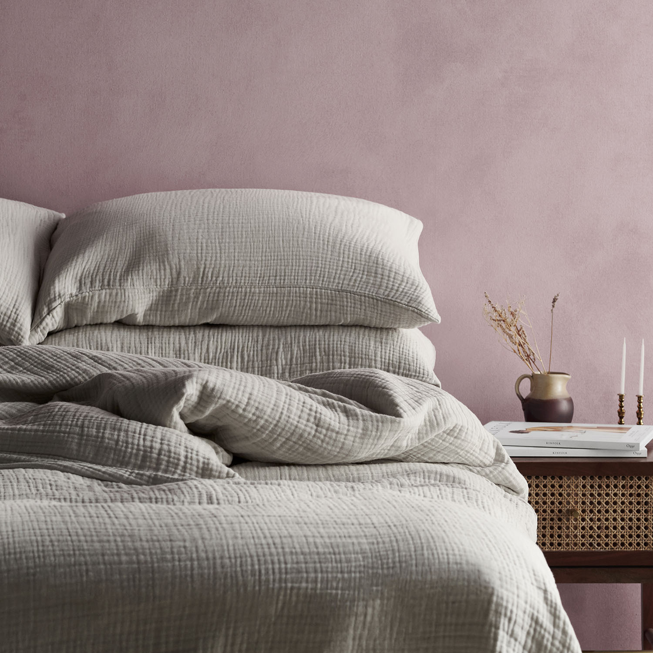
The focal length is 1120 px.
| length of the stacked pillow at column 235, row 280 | 0.7 meters. |
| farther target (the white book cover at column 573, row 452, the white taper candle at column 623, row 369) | The white taper candle. |
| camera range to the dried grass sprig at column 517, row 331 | 2.4 meters. |
